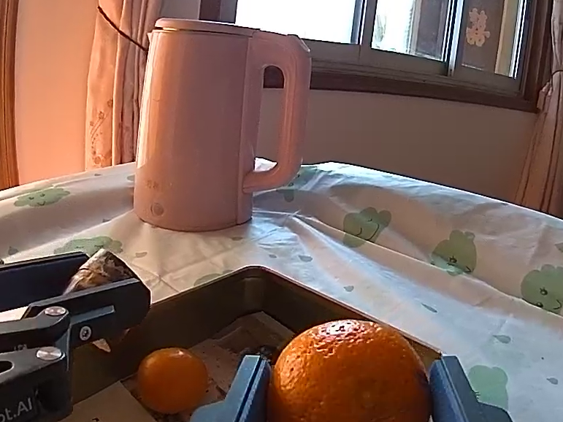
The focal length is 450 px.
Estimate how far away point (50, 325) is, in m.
0.108
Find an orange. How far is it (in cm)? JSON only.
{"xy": [347, 388], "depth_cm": 10.3}
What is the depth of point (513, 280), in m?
0.386
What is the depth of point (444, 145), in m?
1.782
